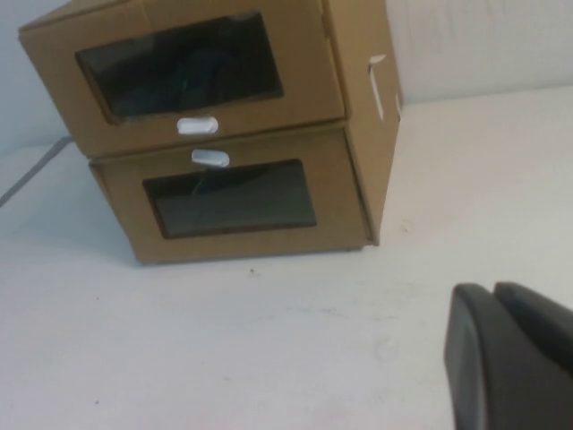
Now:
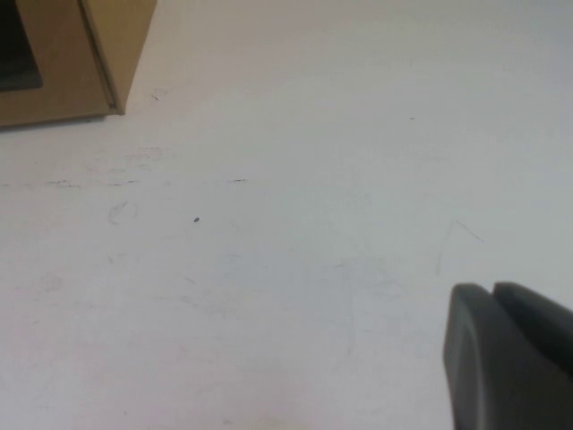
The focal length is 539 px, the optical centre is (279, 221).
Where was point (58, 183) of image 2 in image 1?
[329, 311]
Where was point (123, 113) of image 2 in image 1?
[377, 244]
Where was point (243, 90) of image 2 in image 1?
[488, 226]
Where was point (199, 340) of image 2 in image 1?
out of view
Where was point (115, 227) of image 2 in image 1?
[379, 363]
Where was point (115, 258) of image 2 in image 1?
[383, 395]
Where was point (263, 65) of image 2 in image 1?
[508, 198]
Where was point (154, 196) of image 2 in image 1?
[411, 335]
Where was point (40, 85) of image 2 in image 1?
[315, 223]
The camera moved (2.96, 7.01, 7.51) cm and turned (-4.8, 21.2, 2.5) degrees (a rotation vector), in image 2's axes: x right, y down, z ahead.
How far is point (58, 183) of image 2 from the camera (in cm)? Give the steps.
In image 1: (329, 311)
Lens distortion: small
Without the rotation = (329, 311) rotated by (4.8, -21.2, -2.5) degrees = (129, 269)
Disparity in y = 269 − 183 = 86 px
Pixels from centre = 269 − 221 = 48 px
Depth = (focal length × move down − pixels from centre × move ahead) / disparity = (539 × 7.01 − 48 × 7.51) / 86 = (3778.39 − 360.48) / 86 = 3417.91 / 86 = 39.7 cm
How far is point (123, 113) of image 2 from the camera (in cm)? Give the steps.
In image 1: (377, 244)
Lens distortion: small
Without the rotation = (377, 244) rotated by (4.8, -21.2, -2.5) degrees = (175, 198)
Disparity in y = 198 − 113 = 85 px
Pixels from centre = 198 − 221 = -23 px
Depth = (focal length × move down − pixels from centre × move ahead) / disparity = (539 × 7.01 − (-23) × 7.51) / 85 = (3778.39 − (-172.73)) / 85 = 3951.12 / 85 = 46.5 cm
